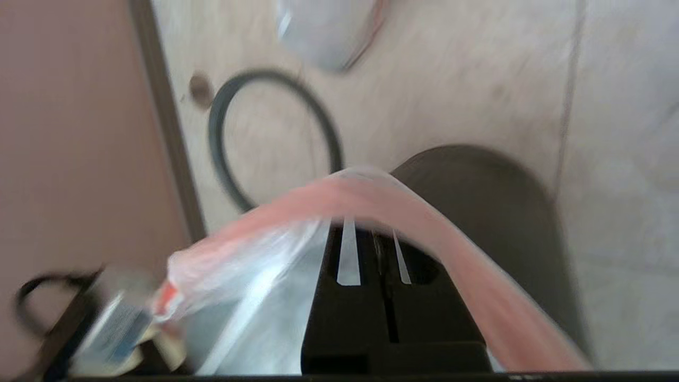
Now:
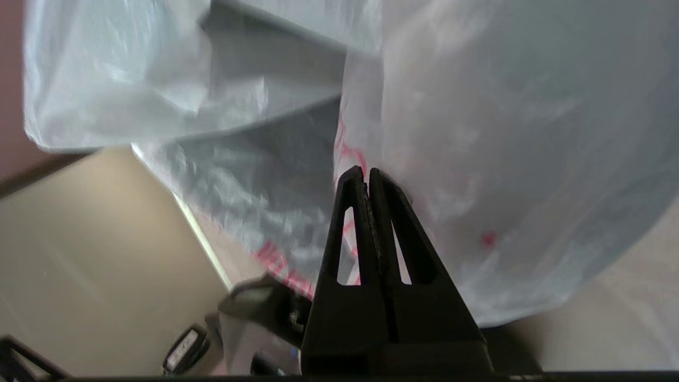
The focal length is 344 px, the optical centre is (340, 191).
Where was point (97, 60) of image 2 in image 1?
[215, 346]
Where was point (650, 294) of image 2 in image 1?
out of view
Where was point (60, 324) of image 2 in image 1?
out of view
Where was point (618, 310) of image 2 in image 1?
out of view
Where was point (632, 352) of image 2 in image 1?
out of view
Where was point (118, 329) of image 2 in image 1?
out of view
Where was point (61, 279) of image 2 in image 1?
out of view
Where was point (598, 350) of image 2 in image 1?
out of view
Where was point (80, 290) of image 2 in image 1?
out of view
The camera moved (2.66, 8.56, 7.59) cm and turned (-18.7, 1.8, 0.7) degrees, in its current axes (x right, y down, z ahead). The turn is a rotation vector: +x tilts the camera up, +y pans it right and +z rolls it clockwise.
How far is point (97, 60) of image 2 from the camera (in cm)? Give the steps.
Same point in image 1: (215, 346)
Lens distortion: small
With the camera's turn undone = (215, 346) rotated by (18.7, -1.8, -0.7) degrees = (215, 227)
Shift in y = 227 - 60 = 167 px
Pixels from centre = 227 - 191 = 36 px
Depth = (focal length * move down - pixels from centre * move ahead) / shift = (344 * 8.56 - 36 * 7.59) / 167 = (2944.64 - 273.24) / 167 = 2671.4 / 167 = 16.0 cm
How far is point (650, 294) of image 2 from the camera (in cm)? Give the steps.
Same point in image 1: out of view, so can't triangulate
Depth ~ 39.2 cm
